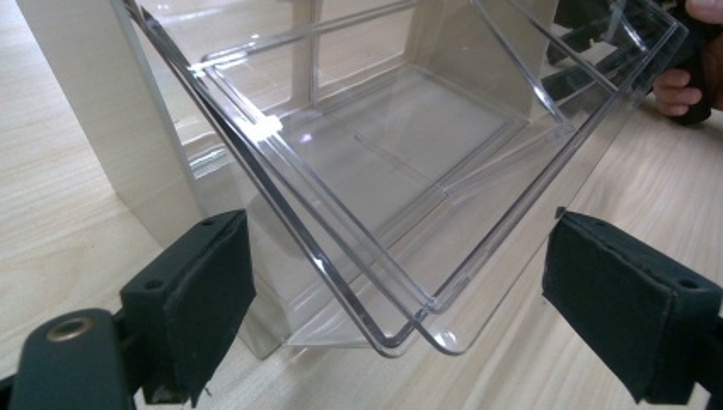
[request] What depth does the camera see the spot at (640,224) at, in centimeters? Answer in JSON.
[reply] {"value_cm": 23.6}
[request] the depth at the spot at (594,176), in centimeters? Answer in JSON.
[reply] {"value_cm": 26.4}
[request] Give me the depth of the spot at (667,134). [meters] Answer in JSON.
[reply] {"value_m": 0.320}
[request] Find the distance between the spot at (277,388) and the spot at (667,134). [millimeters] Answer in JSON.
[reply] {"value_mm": 373}
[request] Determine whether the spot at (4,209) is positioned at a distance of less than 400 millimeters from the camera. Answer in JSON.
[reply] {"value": true}
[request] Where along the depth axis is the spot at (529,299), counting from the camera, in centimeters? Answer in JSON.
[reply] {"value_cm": 18.6}
